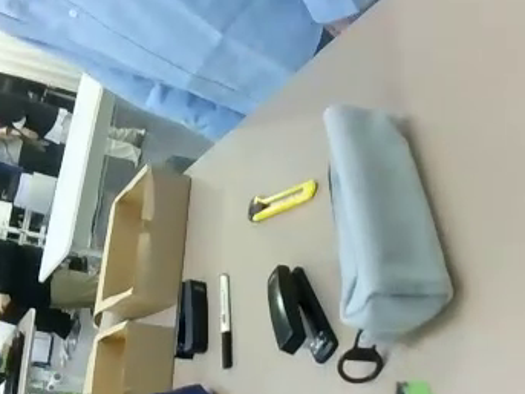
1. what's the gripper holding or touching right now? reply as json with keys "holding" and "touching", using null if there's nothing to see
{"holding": null, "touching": null}
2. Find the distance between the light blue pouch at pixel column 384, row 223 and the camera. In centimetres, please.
Approx. 41.5 cm
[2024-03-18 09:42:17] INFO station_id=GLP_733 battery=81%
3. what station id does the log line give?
GLP_733
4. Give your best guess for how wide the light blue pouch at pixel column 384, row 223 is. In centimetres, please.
Approx. 8.3 cm
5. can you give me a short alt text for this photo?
a sideways view of a table with a light blue pouch, a stapler, a yellow box cutter, a marker and some open cardboard boxes.
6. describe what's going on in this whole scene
the picture is turned on its side and shows a plain table with office supplies spread out on it, including a soft pouch, a yellow cutter, a black stapler and a marker. someone in a light blue shirt is right by the table, and there are open cardboard boxes along one edge. behind that is a busy room with white tables and more people.
